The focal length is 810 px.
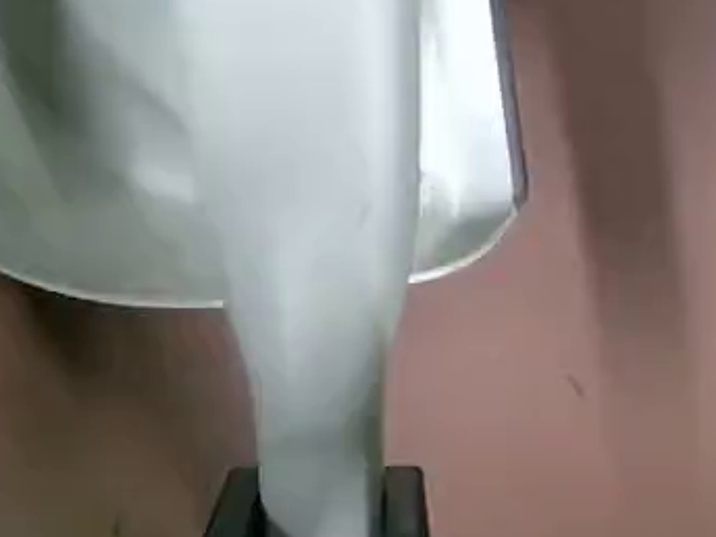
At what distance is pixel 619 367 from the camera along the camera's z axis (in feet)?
0.92

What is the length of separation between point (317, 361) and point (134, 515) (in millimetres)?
252

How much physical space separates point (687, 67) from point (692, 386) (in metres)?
0.11

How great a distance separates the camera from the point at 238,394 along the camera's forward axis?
12.10 inches

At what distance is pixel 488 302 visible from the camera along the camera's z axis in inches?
10.79

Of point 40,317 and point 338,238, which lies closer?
point 338,238

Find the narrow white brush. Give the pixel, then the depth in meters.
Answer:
(302, 198), 0.118 meters

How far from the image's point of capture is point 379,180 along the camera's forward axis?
0.386 feet

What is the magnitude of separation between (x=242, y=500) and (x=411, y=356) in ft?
0.52

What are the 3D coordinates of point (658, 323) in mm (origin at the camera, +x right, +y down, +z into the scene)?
(101, 18, 269)

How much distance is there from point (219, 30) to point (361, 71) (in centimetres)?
2.0

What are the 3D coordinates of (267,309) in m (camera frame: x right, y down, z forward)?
(-0.014, 0.006, 0.125)

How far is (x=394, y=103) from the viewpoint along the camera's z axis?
11.5cm

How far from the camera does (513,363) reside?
0.28 meters

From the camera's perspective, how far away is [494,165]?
0.24m

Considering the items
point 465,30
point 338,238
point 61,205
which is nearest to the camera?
point 338,238

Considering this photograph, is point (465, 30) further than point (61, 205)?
No

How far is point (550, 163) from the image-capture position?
247 millimetres
